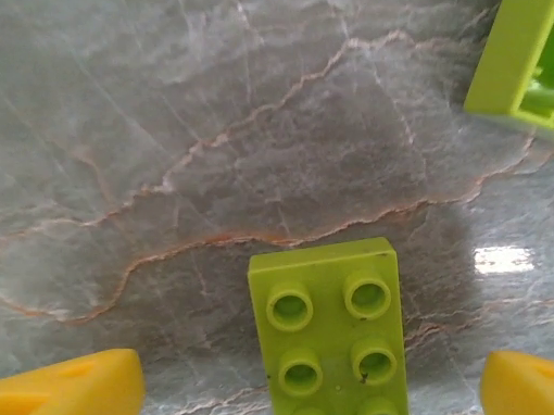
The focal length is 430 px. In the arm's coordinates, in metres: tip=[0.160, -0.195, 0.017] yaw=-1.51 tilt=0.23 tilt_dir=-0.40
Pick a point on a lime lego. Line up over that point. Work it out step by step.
Lime lego: at (332, 353)
Spot straight below the gripper: (310, 371)
Error right in the picture ≈ 0.005 m
Error up in the picture ≈ 0.004 m
Picture right, in the arm's axes = (cos(yaw), sin(yaw)) = (cos(-1.51), sin(-1.51)) = (0.061, -0.998)
Picture up, in the arm's axes = (-sin(yaw), cos(yaw)) = (0.998, 0.061)
Move = error right × picture right + error up × picture up = 0.005 × (0.061, -0.998) + 0.004 × (0.998, 0.061) = (0.004, -0.005) m
New position = tip + move = (0.160, -0.195) + (0.004, -0.005) = (0.164, -0.200) m
Distance to move = √(0.004² + (-0.005)²) = 0.006 m
Lined up before moving (within 0.02 m)? 0.006 < 0.02, so yes
